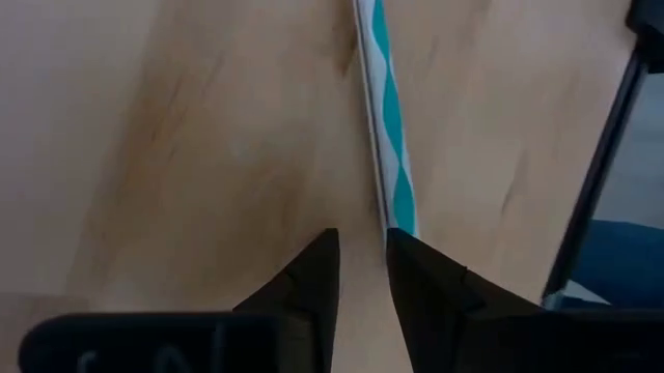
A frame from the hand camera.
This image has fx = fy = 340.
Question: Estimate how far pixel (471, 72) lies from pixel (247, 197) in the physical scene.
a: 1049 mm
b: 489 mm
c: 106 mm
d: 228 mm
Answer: c: 106 mm

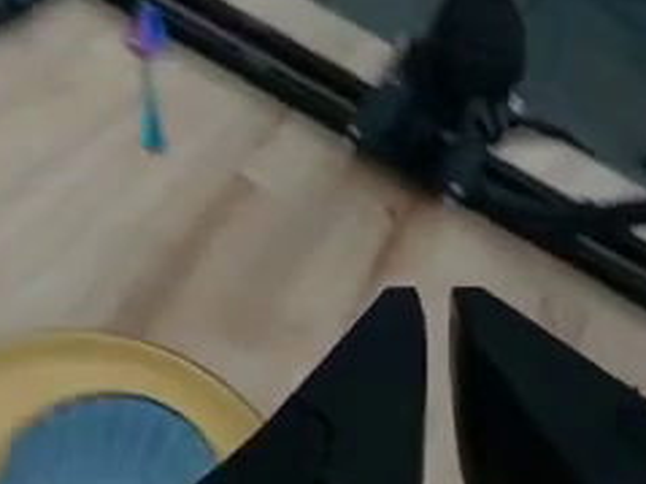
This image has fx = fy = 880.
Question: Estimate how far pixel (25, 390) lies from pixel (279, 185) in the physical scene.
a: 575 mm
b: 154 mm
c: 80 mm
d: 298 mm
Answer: d: 298 mm

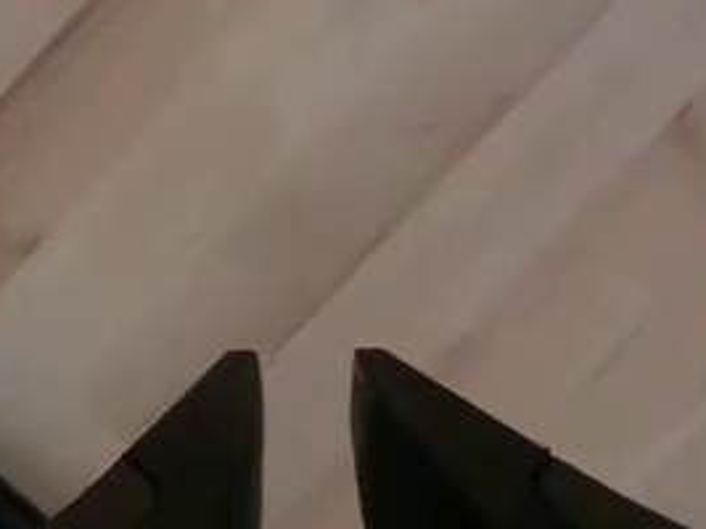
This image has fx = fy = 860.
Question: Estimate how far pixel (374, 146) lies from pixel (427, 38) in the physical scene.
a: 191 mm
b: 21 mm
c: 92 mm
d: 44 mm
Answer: d: 44 mm

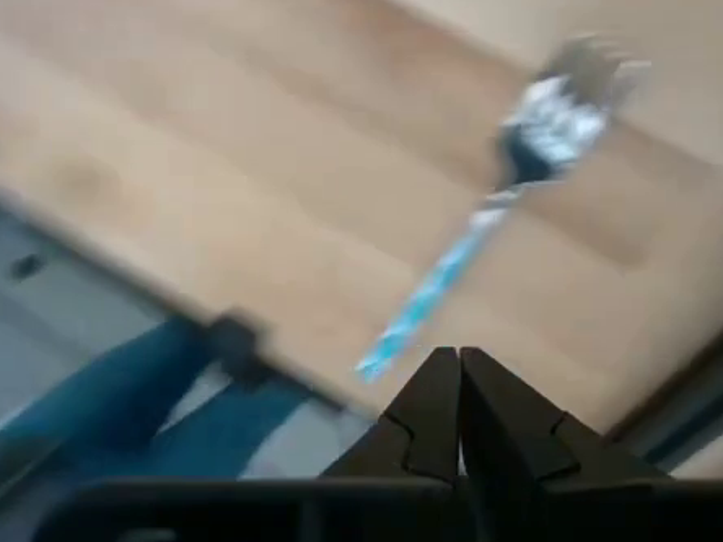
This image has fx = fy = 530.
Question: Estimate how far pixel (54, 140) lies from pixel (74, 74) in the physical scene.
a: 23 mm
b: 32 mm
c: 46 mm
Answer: c: 46 mm

